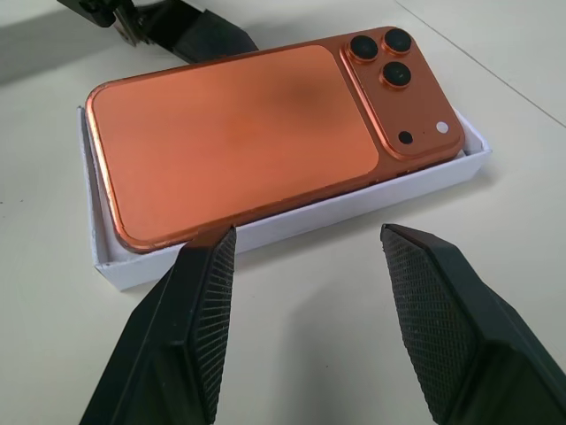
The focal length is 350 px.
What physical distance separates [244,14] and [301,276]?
0.207 m

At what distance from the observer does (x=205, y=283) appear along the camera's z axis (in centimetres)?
6.8

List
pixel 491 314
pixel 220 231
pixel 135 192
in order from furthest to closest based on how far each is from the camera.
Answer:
1. pixel 135 192
2. pixel 220 231
3. pixel 491 314

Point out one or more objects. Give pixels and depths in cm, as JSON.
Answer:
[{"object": "shallow white box", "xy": [291, 216], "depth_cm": 14.1}, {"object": "slim orange phone", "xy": [239, 133], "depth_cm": 14.8}]

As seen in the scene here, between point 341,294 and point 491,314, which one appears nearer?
point 491,314

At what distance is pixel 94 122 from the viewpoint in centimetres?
14.3

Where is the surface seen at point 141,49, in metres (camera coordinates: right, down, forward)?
(-0.090, -0.107, 0.227)

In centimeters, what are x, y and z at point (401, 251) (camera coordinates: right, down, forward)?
(3.1, 1.0, 8.8)

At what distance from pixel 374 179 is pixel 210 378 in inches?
4.30

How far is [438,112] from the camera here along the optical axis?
6.54 inches

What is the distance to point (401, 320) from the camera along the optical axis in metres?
0.089

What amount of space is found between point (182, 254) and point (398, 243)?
0.054 m

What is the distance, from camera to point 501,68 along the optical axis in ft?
0.754

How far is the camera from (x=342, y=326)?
12.9 cm

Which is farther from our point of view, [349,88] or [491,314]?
[349,88]

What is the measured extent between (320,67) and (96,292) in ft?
0.464

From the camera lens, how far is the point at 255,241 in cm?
14.5

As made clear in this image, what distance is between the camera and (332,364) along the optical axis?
0.122 m
